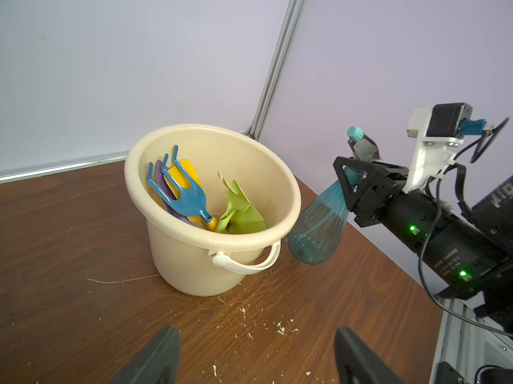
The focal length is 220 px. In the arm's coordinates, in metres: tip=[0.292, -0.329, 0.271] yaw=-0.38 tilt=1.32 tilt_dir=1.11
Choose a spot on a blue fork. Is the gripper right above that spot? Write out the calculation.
Blue fork: at (184, 196)
Going straight down, the gripper lands: below the picture
Error right in the picture ≈ -0.067 m
Error up in the picture ≈ 0.206 m
Picture right, in the arm's axes = (cos(yaw), sin(yaw)) = (cos(-0.38), sin(-0.38)) = (0.929, -0.371)
Picture up, in the arm's axes = (-sin(yaw), cos(yaw)) = (0.371, 0.929)
Move = error right * picture right + error up * picture up = -0.067 * (0.929, -0.371) + 0.206 * (0.371, 0.929) = (0.014, 0.216) m
Target = tip + move = (0.292, -0.329) + (0.014, 0.216) = (0.306, -0.113) m
Distance to move = sqrt(0.014^2 + 0.216^2) = 0.216 m
Lined up (within 0.02 m)? 0.216 >= 0.02, so no
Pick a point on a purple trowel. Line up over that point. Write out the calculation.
Purple trowel: at (163, 184)
Going straight down, the gripper lands: below the picture
Error right in the picture ≈ -0.096 m
Error up in the picture ≈ 0.207 m
Picture right, in the arm's axes = (cos(yaw), sin(yaw)) = (cos(-0.38), sin(-0.38)) = (0.929, -0.371)
Picture up, in the arm's axes = (-sin(yaw), cos(yaw)) = (0.371, 0.929)
Move = error right * picture right + error up * picture up = -0.096 * (0.929, -0.371) + 0.207 * (0.371, 0.929) = (-0.012, 0.228) m
Target = tip + move = (0.292, -0.329) + (-0.012, 0.228) = (0.280, -0.101) m
Distance to move = sqrt((-0.012)^2 + 0.228^2) = 0.228 m
Lined up to begin with (within 0.02 m)? 0.228 >= 0.02, so no
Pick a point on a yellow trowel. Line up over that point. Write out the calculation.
Yellow trowel: at (192, 172)
Going straight down, the gripper lands: below the picture
Error right in the picture ≈ -0.066 m
Error up in the picture ≈ 0.248 m
Picture right, in the arm's axes = (cos(yaw), sin(yaw)) = (cos(-0.38), sin(-0.38)) = (0.929, -0.371)
Picture up, in the arm's axes = (-sin(yaw), cos(yaw)) = (0.371, 0.929)
Move = error right * picture right + error up * picture up = -0.066 * (0.929, -0.371) + 0.248 * (0.371, 0.929) = (0.031, 0.255) m
Target = tip + move = (0.292, -0.329) + (0.031, 0.255) = (0.323, -0.074) m
Distance to move = sqrt(0.031^2 + 0.255^2) = 0.257 m
Lined up to begin with (within 0.02 m)? 0.257 >= 0.02, so no
